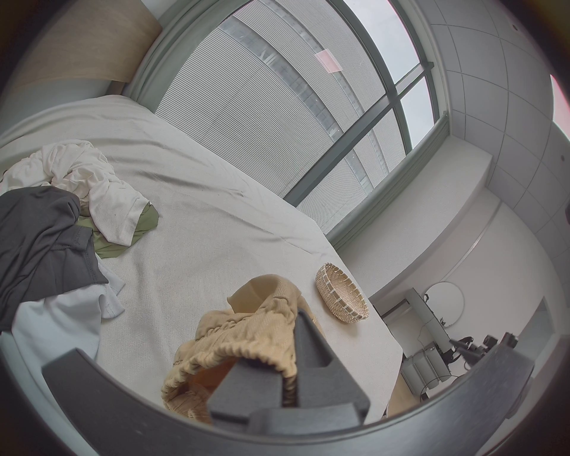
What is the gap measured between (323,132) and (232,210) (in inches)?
47.06

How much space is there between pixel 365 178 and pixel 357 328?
62.29 inches

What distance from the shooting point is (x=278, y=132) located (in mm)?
1103

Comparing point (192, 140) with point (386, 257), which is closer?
point (192, 140)

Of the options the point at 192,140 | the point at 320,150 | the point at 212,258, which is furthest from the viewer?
the point at 320,150

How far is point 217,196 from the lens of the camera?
52.3 cm

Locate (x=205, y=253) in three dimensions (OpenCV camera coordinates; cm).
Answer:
(-17.5, 5.7, 31.6)

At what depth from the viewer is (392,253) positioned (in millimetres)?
1657

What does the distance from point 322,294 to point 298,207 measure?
111.3 cm

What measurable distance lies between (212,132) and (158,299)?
112.7cm

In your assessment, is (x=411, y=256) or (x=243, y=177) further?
(x=411, y=256)

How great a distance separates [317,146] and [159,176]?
1310 mm

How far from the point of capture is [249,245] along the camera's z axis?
1.511 ft

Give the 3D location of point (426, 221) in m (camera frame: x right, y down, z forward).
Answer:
(1.757, -0.087, 1.478)

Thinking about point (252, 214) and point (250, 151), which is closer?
point (252, 214)

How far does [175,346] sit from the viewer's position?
15.0 cm

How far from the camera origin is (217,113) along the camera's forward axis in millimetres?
855

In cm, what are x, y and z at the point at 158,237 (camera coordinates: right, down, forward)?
(-24.6, 1.7, 24.9)

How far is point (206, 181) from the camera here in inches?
21.30

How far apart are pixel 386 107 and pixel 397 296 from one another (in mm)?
2457

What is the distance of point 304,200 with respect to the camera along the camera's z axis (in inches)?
58.98

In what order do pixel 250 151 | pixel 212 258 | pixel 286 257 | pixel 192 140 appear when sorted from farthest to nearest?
1. pixel 250 151
2. pixel 192 140
3. pixel 286 257
4. pixel 212 258

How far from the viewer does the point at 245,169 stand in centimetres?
119.2
